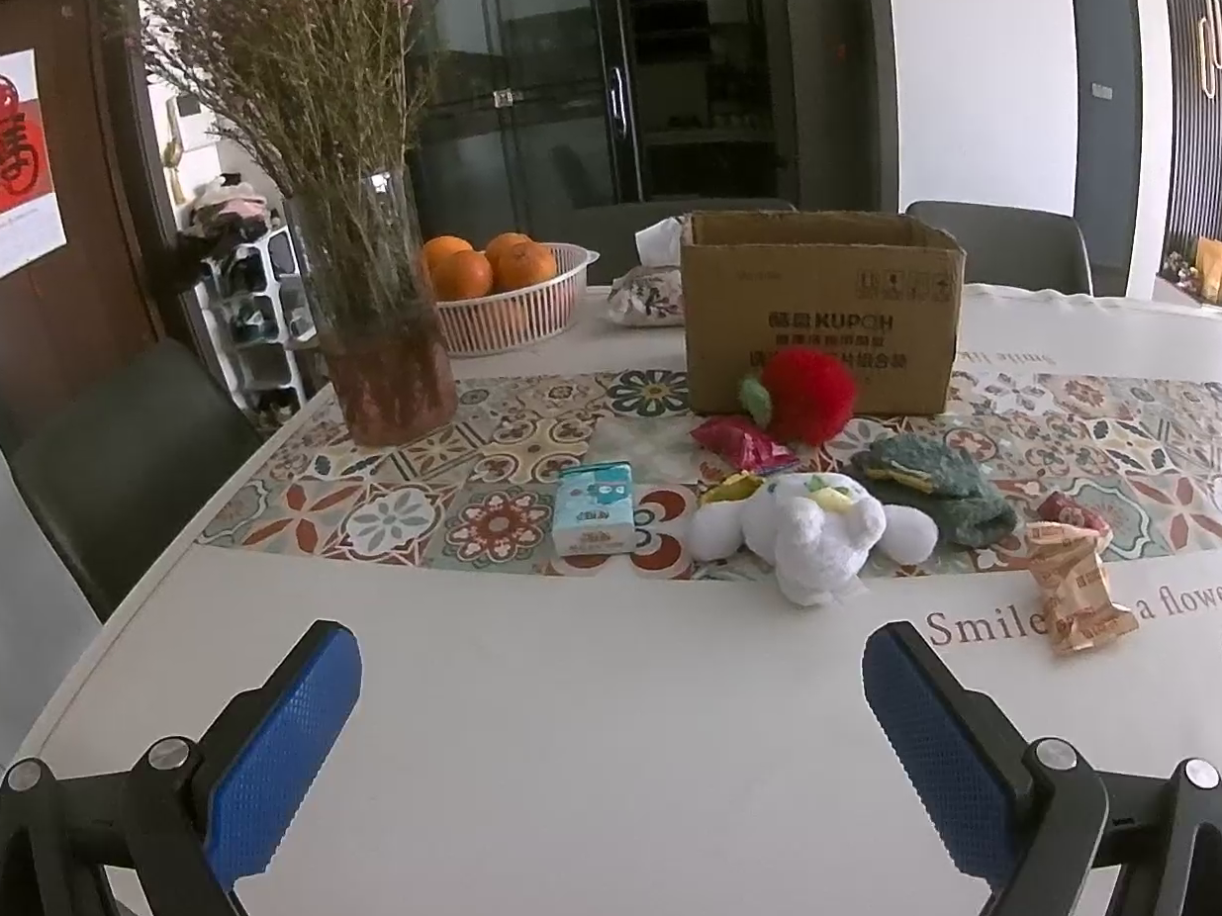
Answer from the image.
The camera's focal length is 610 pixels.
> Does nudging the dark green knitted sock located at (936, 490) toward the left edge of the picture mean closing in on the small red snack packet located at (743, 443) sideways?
yes
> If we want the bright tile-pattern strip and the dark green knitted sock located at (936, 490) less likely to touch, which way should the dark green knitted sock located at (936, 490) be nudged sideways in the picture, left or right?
right
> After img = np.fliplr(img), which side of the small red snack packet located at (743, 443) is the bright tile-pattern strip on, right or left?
right
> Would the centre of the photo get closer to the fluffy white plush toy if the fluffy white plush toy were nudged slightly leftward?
yes
